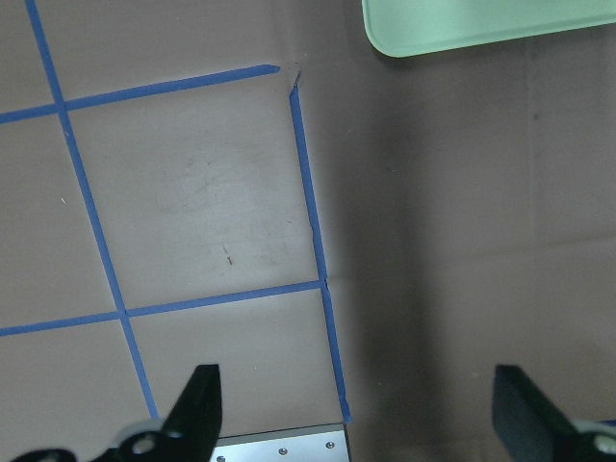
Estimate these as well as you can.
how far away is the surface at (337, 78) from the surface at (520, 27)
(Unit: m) 0.185
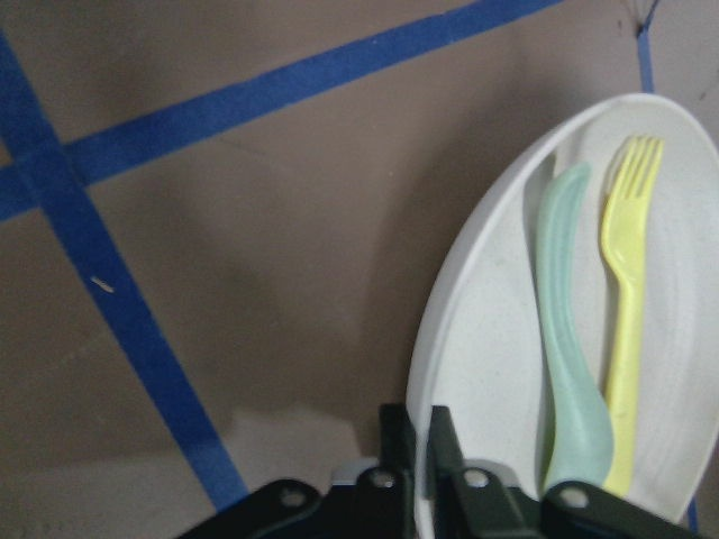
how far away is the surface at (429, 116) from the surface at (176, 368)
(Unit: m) 0.113
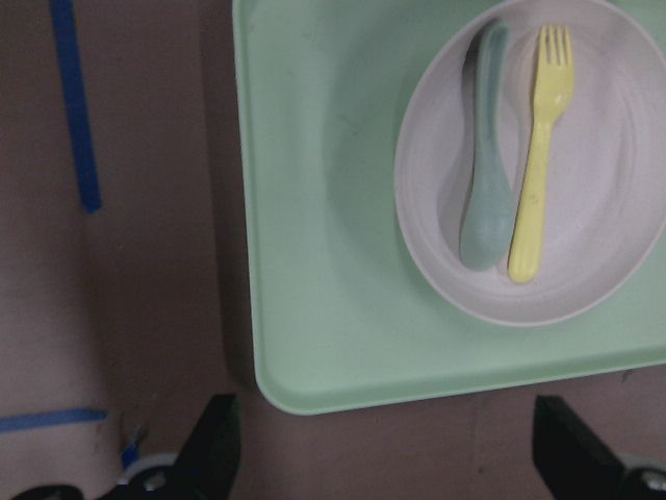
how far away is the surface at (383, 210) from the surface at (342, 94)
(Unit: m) 0.079
